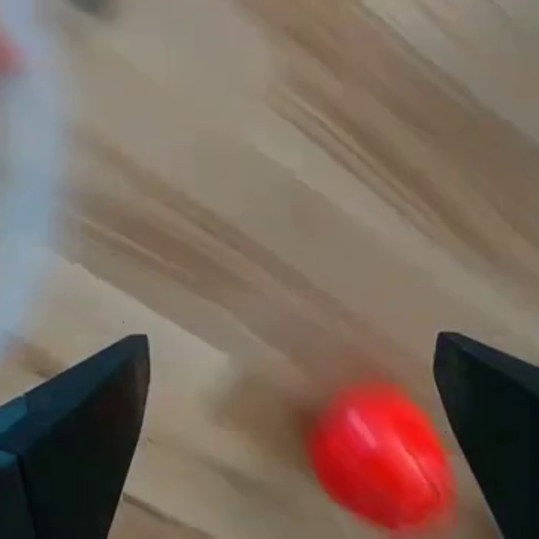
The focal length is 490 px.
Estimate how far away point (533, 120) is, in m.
0.23
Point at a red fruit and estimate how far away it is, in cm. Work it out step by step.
Pixel: (381, 457)
Opposite edges: (343, 506), (428, 416)
Size in pixels = sqrt((428 - 343)**2 + (506 - 416)**2) = 124 px
Real size ~ 5.7 cm
Distance = focal length * real size / size in pixels = 490 * 5.7 / 124 = 22.5 cm
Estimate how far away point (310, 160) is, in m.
0.22
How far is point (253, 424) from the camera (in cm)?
24.2
